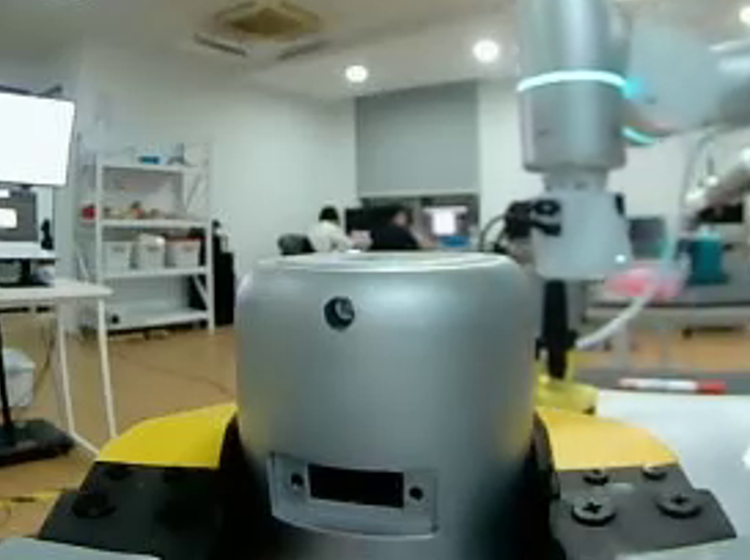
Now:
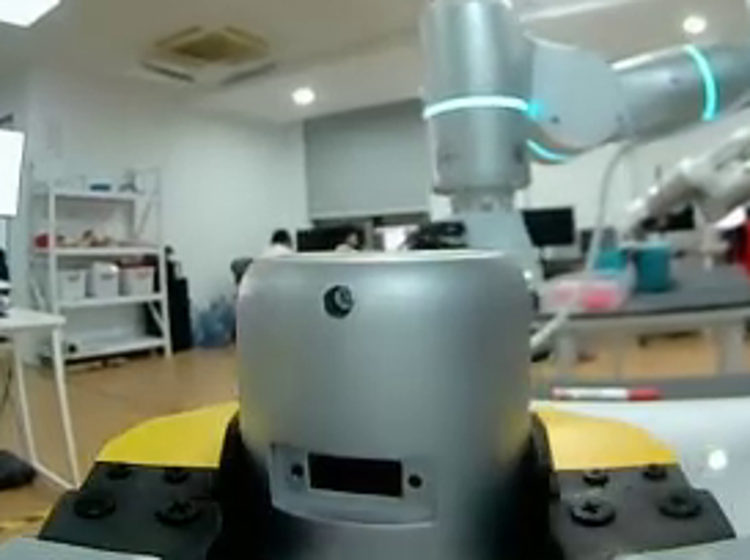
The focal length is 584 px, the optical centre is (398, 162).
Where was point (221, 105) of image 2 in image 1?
[273, 81]
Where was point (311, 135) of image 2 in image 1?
[363, 114]
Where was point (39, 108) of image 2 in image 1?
[89, 80]
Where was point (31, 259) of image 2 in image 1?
[77, 229]
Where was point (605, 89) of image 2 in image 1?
[702, 72]
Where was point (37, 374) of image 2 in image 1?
[78, 344]
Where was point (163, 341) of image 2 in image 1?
[206, 315]
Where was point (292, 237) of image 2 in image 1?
[340, 215]
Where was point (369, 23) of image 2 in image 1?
[425, 2]
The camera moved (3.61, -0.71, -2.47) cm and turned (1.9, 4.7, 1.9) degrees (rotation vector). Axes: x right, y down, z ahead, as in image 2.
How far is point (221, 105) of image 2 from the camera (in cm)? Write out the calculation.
Same point in image 1: (273, 81)
Lens distortion: small
Without the rotation = (273, 81) rotated by (-1.9, -4.7, -1.9) degrees = (220, 104)
Disparity in x = 220 - 221 = -1 px, too small to triangulate
Depth by eye ≈ 585.8 cm
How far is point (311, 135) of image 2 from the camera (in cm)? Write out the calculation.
Same point in image 1: (363, 114)
Lens distortion: small
Without the rotation = (363, 114) rotated by (-1.9, -4.7, -1.9) degrees = (313, 135)
Disparity in x = 313 - 311 = 2 px, too small to triangulate
Depth by eye ≈ 629.9 cm
